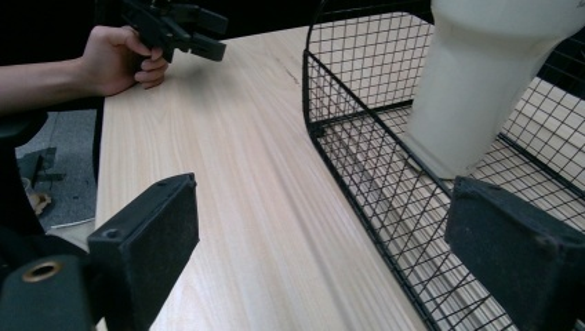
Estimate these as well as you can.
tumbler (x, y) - (483, 83)
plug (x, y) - no plug in view
